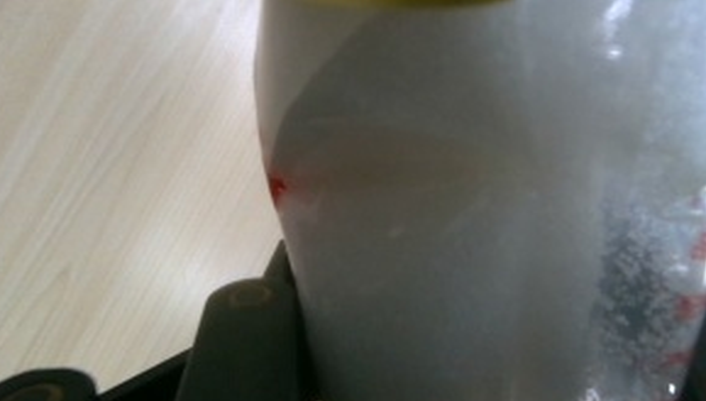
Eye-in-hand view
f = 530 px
Prompt: The bag at (499,184) closer than the point at (45,33)?
Response: Yes

Prompt: From the camera, how far is the point at (120,145)? Roughly is fine. Answer in a sentence.
Response: It's about 0.22 m away.

Prompt: At what distance from the camera does the point at (37,84) appear? Roughly is fine. Answer in a sentence.
Response: The depth is 0.17 m.

Prompt: How far away does the point at (663,235) sit from the point where this was shot? Roughly is fine. Tell me briefly.
Response: Depth: 0.06 m.

Prompt: Report the depth value at the point at (589,162). Roughly is fine. Answer in a sentence.
Response: It's about 0.06 m away.

Prompt: What depth does the camera see the point at (641,111) at? Roughly is fine. Tell me briefly.
Response: Somewhere near 0.06 m.

Prompt: Estimate the camera's range to the point at (335,257). Roughly is fine. Tell me briefly.
Response: Looks like 0.07 m.

